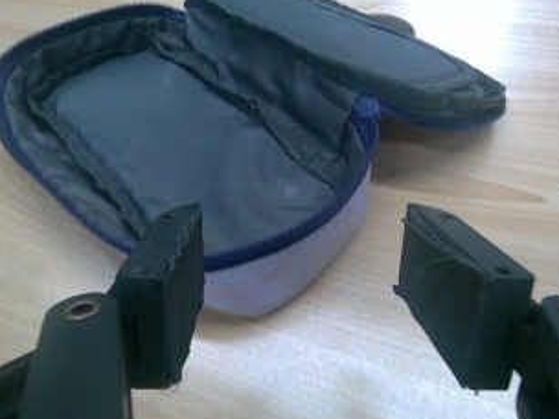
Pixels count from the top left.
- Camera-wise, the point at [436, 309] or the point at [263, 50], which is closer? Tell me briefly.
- I'd say the point at [436, 309].
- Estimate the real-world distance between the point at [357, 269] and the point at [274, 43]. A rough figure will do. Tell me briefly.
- I'd say 0.13 metres.
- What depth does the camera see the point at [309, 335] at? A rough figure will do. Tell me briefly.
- The depth is 0.16 metres.
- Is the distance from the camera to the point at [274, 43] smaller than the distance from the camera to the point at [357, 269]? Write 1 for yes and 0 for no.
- 0
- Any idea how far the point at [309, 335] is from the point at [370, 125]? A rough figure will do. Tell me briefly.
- approx 0.10 metres
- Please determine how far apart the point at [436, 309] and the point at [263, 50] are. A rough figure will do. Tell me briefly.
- About 0.19 metres, straight-line.
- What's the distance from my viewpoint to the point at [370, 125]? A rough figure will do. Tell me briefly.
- 0.18 metres.
